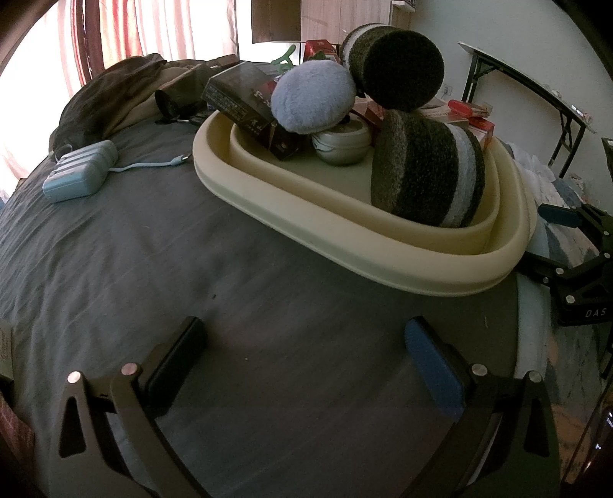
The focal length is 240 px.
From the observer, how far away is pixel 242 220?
139 millimetres

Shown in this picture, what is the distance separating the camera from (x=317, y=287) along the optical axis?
113 mm

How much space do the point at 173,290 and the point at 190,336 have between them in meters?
0.037

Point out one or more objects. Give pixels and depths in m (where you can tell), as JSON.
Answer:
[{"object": "cream oval tray", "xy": [345, 245], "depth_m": 0.076}, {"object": "grey bedsheet", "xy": [161, 268], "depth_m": 0.117}, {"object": "pale blue power bank", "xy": [80, 174]}, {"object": "blue-grey puff", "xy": [312, 97]}, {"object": "black box", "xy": [241, 102]}, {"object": "small silver tin", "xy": [340, 139]}]

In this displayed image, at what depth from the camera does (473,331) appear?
0.097 metres

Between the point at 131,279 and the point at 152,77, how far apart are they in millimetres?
409

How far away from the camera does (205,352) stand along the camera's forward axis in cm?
9.2

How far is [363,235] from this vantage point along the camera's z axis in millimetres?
76

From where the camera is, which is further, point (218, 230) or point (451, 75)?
point (451, 75)

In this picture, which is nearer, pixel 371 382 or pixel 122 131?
pixel 371 382

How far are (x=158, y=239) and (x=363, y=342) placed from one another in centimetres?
13.2

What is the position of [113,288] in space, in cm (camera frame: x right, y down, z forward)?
(-11.5, 2.5, 10.7)

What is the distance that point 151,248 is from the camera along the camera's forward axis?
125 mm

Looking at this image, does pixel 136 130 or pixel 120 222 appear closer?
pixel 120 222

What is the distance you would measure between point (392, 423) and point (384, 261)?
0.071 metres

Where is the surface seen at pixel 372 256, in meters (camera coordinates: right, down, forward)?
(0.022, 0.003, 0.073)

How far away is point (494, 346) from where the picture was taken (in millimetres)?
90

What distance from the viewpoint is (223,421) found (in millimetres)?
73
